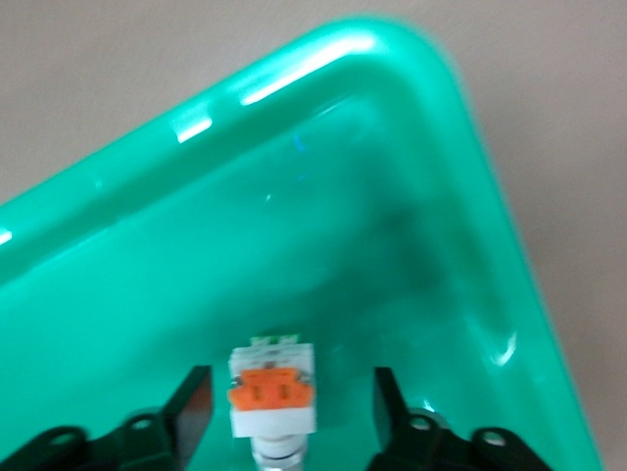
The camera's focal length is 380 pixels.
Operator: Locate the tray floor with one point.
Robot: (295, 217)
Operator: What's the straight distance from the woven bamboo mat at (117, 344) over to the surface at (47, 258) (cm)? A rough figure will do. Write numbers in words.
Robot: not in frame
